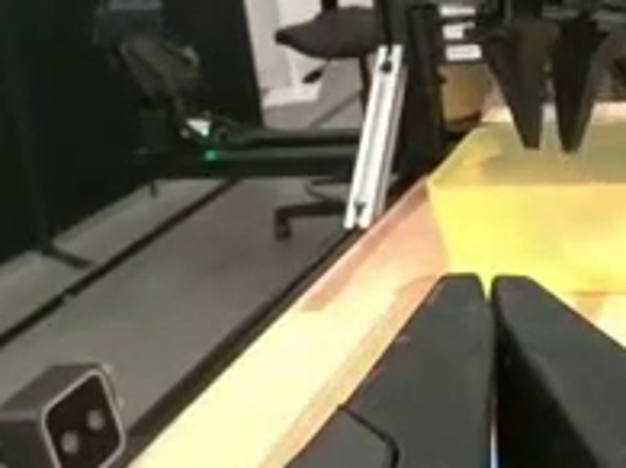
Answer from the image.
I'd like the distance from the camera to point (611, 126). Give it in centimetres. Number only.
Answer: 64
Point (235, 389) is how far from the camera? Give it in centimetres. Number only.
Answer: 55
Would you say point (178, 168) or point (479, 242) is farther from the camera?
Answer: point (178, 168)
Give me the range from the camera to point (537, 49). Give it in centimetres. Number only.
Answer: 57
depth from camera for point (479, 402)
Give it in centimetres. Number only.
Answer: 8
